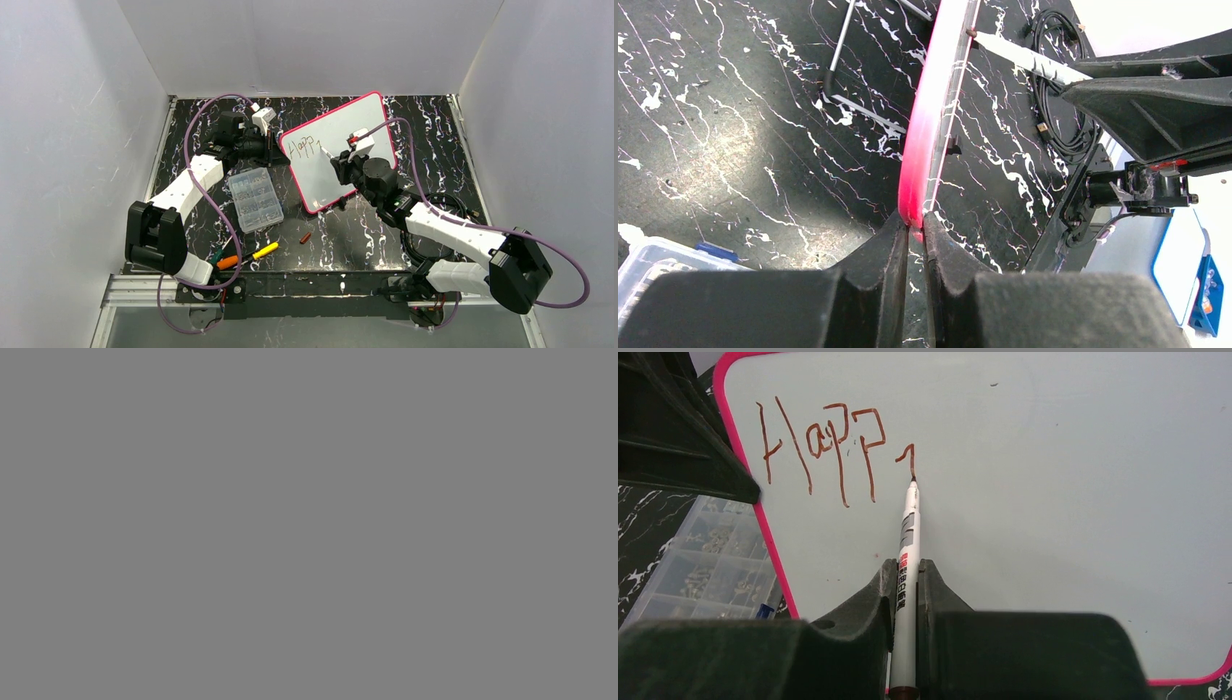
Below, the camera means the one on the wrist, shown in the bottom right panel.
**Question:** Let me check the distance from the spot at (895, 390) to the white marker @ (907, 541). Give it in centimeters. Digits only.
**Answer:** 8.7

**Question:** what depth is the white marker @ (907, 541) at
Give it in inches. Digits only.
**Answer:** 6.0

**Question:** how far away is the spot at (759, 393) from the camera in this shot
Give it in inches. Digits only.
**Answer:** 7.0

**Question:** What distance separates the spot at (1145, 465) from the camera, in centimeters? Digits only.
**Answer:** 18.7

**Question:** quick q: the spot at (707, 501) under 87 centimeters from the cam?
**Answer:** Yes.

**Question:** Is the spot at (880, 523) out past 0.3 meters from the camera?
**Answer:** No.

